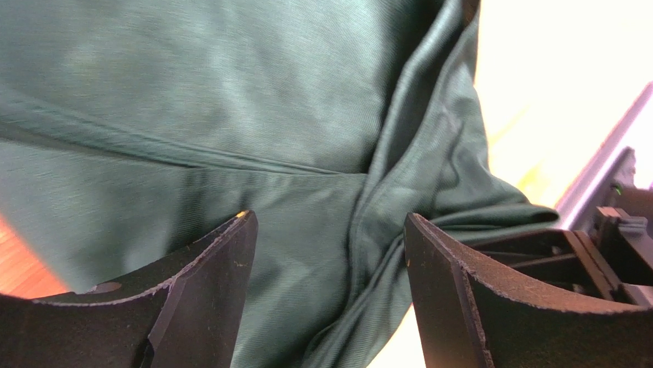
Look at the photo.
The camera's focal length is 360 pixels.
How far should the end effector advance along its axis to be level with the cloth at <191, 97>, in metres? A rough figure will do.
0.03
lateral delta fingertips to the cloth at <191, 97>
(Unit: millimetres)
left: 53
